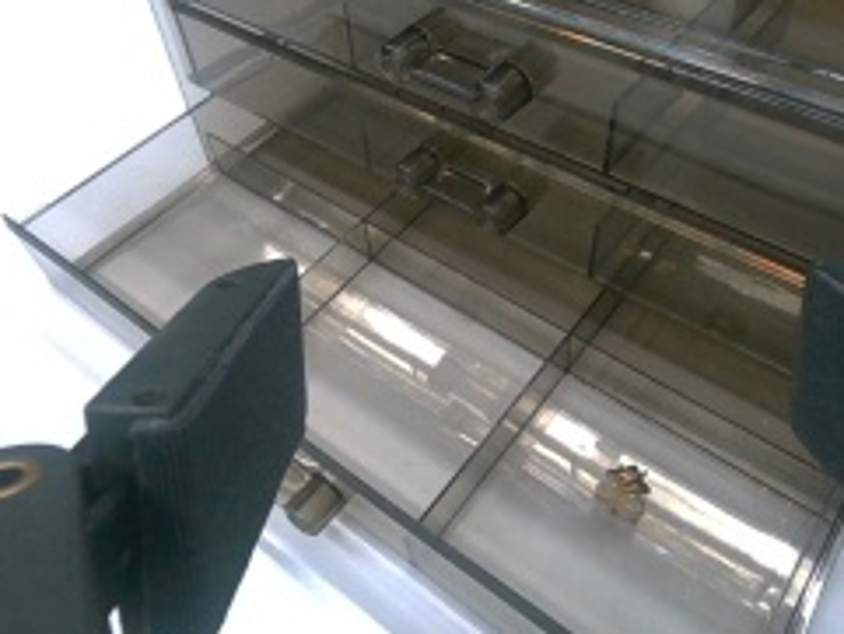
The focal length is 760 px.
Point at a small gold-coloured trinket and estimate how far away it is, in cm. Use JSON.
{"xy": [621, 492], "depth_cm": 18.4}
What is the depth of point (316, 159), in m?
0.270
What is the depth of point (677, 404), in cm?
20.2
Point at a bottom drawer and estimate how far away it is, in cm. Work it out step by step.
Pixel: (548, 341)
Endpoints: (51, 205), (833, 541)
Size in the image = √((833 - 51)² + (541 - 205)²) = 851 px
Actual size ≈ 22.6 cm
Distance = focal length · actual size / size in the image = 760 · 22.6 / 851 = 20.2 cm
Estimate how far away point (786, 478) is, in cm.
18.8
